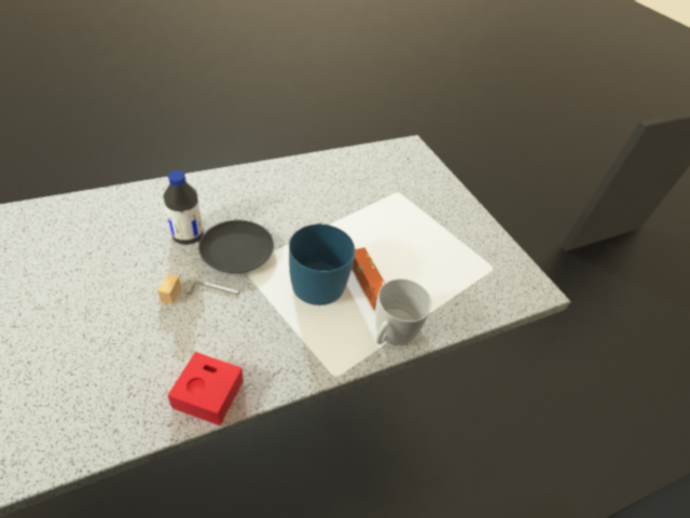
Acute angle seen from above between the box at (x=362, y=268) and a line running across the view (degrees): 68°
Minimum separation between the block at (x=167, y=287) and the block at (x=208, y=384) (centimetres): 13.6 centimeters
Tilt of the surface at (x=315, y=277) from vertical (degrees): 1°
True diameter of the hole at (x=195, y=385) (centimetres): 2.7 centimeters
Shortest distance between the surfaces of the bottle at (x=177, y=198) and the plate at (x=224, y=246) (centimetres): 0.9 centimeters
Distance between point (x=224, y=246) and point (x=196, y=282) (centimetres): 10.2 centimeters
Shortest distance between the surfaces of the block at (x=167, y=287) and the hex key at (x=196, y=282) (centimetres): 1.3 centimeters
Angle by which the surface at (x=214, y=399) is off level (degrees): 0°
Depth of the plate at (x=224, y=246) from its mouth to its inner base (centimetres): 1.4 centimeters
